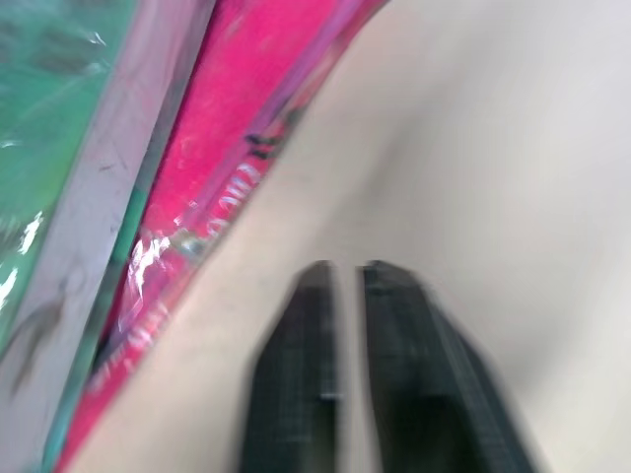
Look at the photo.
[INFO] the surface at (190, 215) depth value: 11.4 centimeters
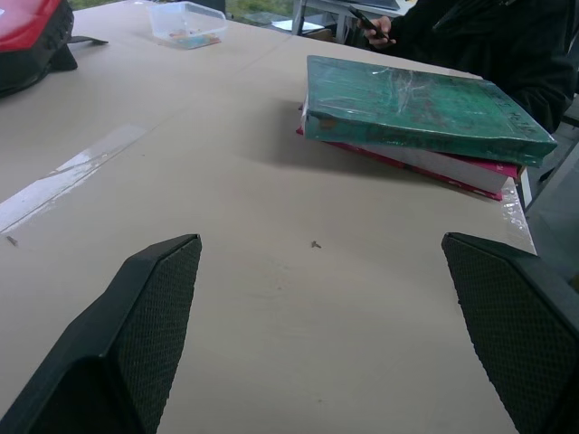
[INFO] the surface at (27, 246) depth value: 20.3 centimeters
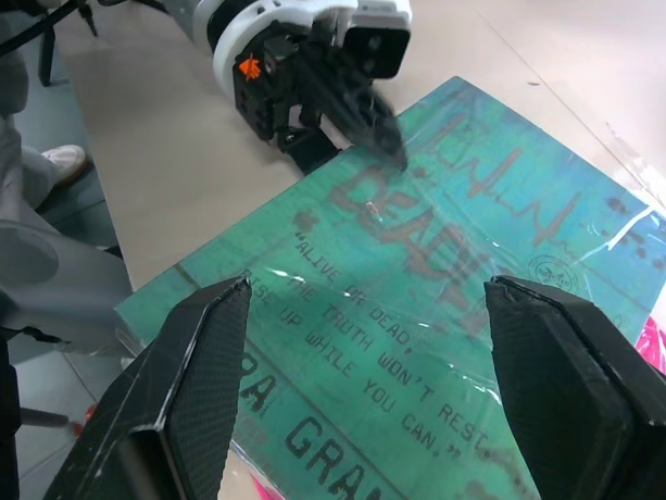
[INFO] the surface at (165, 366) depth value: 6.5 centimeters
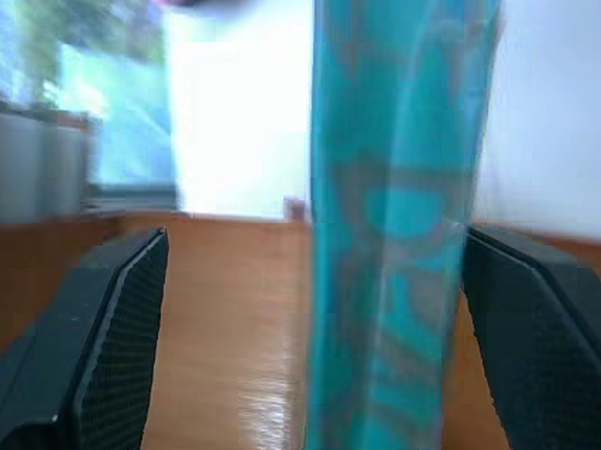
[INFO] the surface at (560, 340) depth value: 7.2 centimeters
